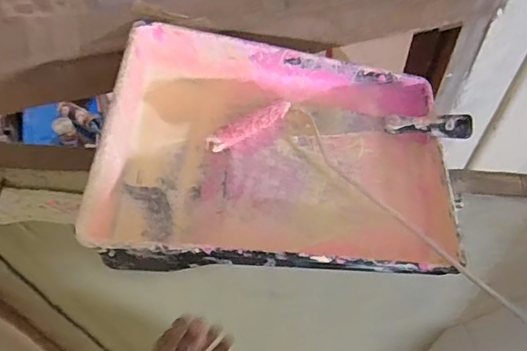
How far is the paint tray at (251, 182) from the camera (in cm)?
50.3
